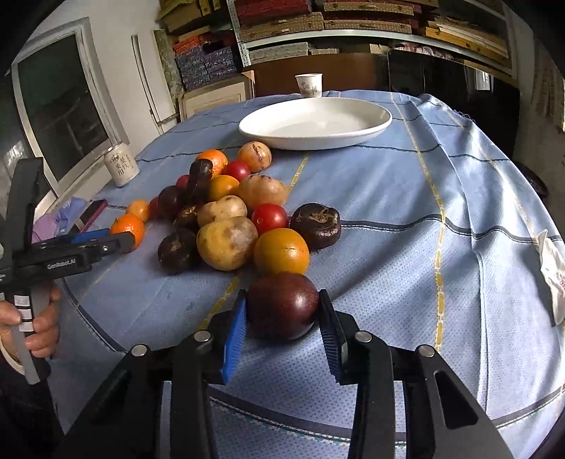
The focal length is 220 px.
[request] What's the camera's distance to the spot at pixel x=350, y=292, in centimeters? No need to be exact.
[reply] Around 13cm.
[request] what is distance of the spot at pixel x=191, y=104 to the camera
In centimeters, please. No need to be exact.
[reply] Roughly 130cm from the viewpoint.
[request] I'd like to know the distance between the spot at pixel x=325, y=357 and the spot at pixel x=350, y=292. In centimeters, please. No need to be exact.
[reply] Roughly 4cm in a straight line.
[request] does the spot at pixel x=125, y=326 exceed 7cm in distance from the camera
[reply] Yes.
